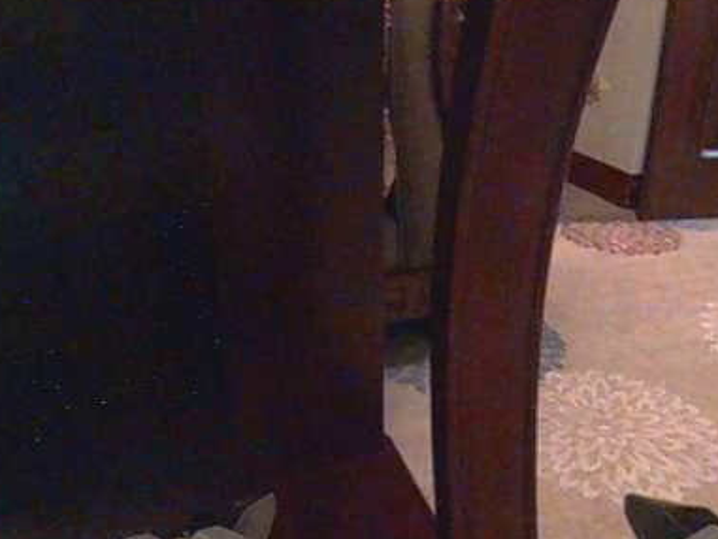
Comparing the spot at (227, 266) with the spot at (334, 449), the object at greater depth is the spot at (334, 449).
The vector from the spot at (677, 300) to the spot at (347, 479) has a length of 90.2 cm.
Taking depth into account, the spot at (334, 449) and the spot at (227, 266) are 26.7 cm apart.
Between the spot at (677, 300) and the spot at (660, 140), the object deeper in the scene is the spot at (660, 140).
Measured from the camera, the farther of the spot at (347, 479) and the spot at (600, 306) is the spot at (600, 306).
